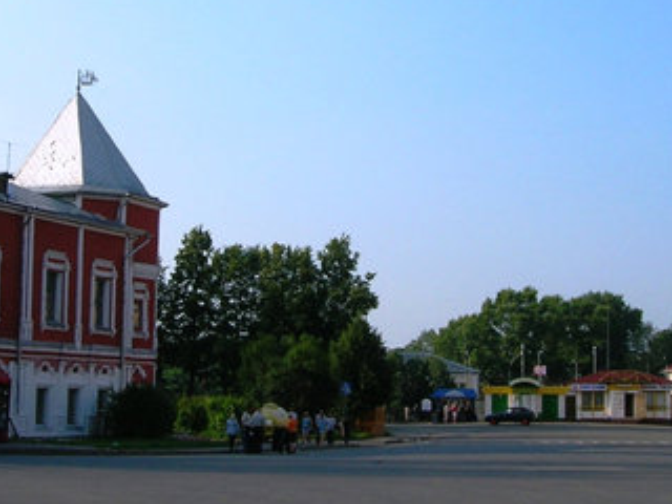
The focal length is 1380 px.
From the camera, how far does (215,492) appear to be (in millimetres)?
23566

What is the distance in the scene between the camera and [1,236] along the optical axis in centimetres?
4991

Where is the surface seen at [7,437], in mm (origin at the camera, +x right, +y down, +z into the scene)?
(-10626, 5977, 45388)

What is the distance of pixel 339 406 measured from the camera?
210 ft

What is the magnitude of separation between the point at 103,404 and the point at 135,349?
4851 mm

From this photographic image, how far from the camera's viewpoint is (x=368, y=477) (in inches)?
1175

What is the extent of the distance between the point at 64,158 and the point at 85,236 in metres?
5.99

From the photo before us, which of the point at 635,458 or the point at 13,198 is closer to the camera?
the point at 635,458

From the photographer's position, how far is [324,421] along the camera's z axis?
58.2 metres

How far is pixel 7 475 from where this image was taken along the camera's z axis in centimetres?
2692

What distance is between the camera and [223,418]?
62.2 metres

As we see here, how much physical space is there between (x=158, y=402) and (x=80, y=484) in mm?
26041

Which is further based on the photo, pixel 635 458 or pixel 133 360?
pixel 133 360

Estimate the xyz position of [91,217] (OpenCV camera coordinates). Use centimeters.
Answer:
(-961, -138, 5445)

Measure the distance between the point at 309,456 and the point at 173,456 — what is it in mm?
4864

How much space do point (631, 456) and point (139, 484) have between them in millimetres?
23550

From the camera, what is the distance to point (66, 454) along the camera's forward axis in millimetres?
37965

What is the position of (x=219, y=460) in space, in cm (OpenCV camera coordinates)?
(-316, 564, 3804)

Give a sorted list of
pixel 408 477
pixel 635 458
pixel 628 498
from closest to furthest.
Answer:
pixel 628 498, pixel 408 477, pixel 635 458

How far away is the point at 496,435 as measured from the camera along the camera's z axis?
7929cm

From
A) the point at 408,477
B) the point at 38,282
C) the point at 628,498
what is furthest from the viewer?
the point at 38,282

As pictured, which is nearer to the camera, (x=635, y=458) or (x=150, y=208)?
(x=635, y=458)

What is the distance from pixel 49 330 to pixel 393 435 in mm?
28870
